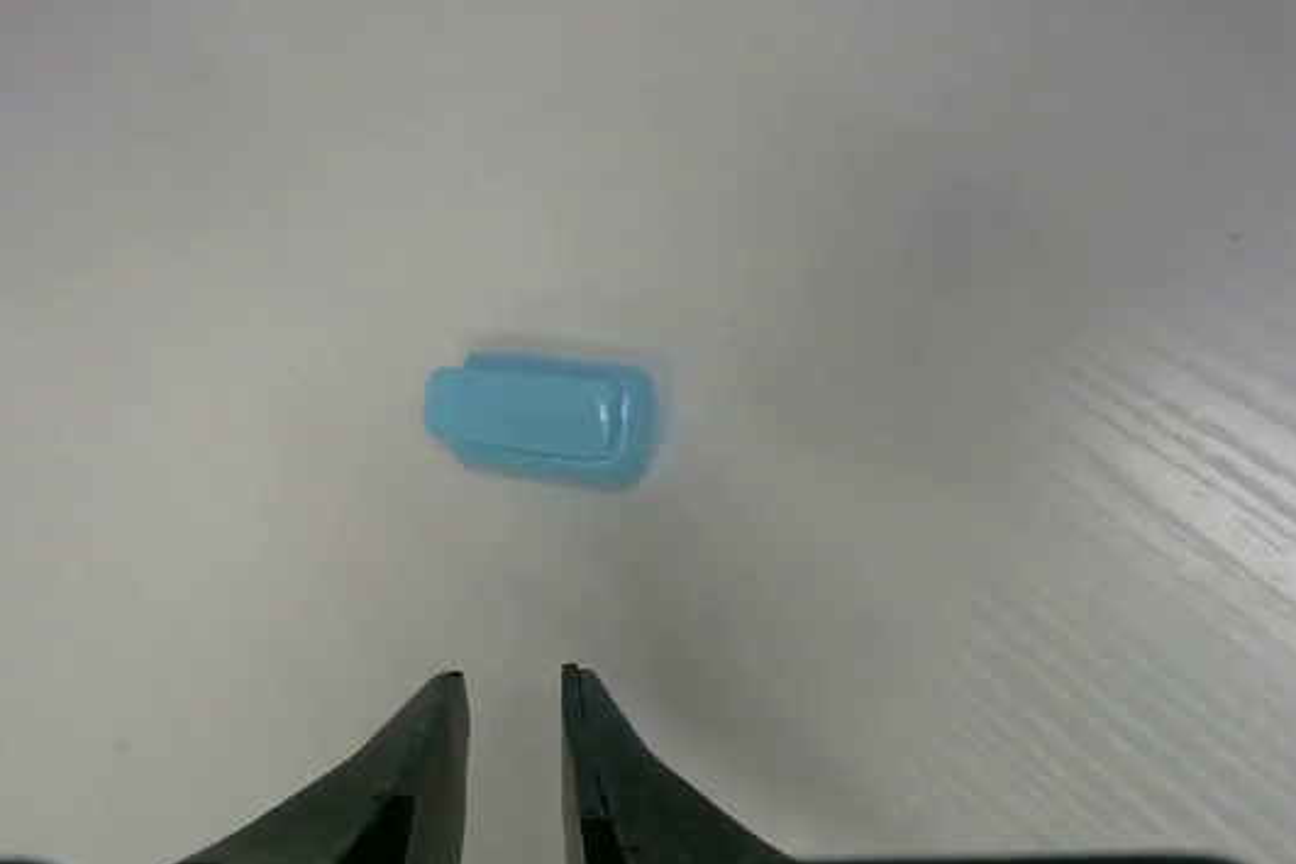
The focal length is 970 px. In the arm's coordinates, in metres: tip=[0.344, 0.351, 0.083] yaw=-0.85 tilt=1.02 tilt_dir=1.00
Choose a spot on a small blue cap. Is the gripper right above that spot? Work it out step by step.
Small blue cap: pixel (538, 416)
Spot straight below the gripper: (623, 681)
Offset right in the image: about -0.010 m
Offset up in the image: about 0.052 m
Image right, in the arm's axes = (cos(yaw), sin(yaw)) = (cos(-0.85), sin(-0.85)) = (0.660, -0.751)
Image up, in the arm's axes = (-sin(yaw), cos(yaw)) = (0.751, 0.660)
Move = offset right * image right + offset up * image up = -0.010 * (0.660, -0.751) + 0.052 * (0.751, 0.660) = (0.032, 0.042) m
Target = tip + move = (0.344, 0.351) + (0.032, 0.042) = (0.376, 0.393) m
Distance to move = sqrt(0.032^2 + 0.042^2) = 0.053 m
Lined up (within 0.02 m)? 0.053 >= 0.02, so no
